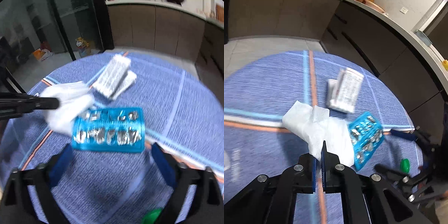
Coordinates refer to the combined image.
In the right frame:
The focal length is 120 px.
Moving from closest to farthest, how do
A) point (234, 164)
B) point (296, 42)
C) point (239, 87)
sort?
point (234, 164)
point (239, 87)
point (296, 42)

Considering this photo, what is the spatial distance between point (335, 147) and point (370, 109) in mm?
148

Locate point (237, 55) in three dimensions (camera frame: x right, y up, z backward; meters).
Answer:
(-0.924, 0.586, -0.723)

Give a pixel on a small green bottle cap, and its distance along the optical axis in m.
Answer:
(405,164), 0.213 m

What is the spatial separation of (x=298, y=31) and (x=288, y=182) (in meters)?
1.57

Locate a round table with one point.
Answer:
(255, 89)

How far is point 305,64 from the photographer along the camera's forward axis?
213 mm

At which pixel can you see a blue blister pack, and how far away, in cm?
(365,138), 19.1 cm

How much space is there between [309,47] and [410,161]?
1462 millimetres

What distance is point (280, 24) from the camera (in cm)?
94.8

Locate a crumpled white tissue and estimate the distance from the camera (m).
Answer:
[321,126], 0.128 m

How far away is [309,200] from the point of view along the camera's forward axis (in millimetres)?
108

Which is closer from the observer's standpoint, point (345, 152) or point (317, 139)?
point (317, 139)

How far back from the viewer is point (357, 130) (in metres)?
0.19

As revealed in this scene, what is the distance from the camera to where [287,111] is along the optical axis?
15.0 cm

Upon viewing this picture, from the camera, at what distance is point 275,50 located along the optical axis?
0.97 metres

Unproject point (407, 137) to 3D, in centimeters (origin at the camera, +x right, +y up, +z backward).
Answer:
(13.9, -4.6, -18.8)

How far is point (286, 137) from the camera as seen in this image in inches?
5.26

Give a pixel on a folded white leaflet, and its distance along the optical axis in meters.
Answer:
(345, 91), 0.176 meters

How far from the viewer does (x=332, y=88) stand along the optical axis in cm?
20.1

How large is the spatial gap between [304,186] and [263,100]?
0.426ft

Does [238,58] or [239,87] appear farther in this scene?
[238,58]
